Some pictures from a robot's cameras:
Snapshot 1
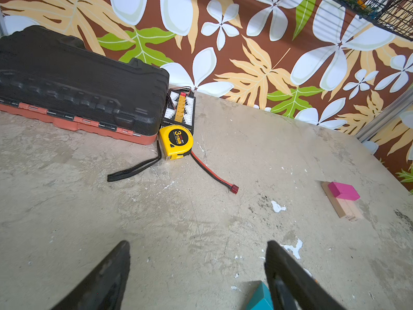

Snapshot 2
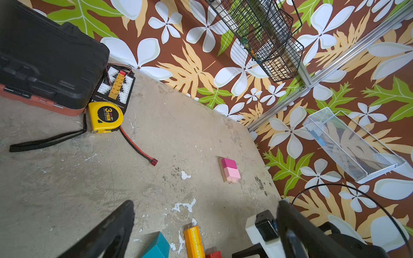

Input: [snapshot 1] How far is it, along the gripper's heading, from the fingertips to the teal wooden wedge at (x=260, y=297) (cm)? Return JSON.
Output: {"result_cm": 4.1}
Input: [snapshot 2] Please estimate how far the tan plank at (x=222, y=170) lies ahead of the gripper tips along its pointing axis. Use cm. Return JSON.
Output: {"result_cm": 30.2}
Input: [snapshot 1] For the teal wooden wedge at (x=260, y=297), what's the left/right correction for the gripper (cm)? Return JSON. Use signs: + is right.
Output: {"right_cm": 6.9}
